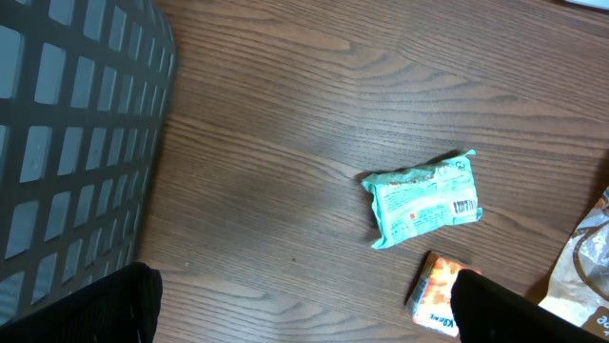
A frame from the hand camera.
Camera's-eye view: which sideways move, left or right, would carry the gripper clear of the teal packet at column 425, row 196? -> left
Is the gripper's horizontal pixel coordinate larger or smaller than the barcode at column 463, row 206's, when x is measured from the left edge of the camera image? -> smaller
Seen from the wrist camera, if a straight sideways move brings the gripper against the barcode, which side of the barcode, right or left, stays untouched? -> right
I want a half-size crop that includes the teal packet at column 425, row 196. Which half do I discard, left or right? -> left
